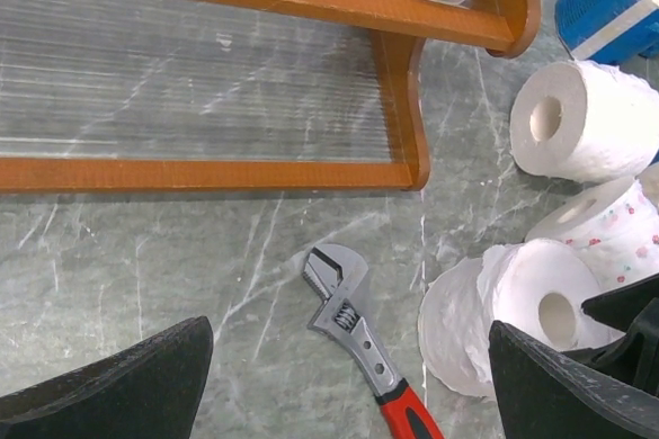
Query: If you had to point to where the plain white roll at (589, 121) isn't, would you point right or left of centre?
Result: left
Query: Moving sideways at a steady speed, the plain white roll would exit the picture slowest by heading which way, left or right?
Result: left
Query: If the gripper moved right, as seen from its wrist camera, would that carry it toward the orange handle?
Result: yes
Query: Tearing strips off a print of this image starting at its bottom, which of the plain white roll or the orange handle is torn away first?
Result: the orange handle
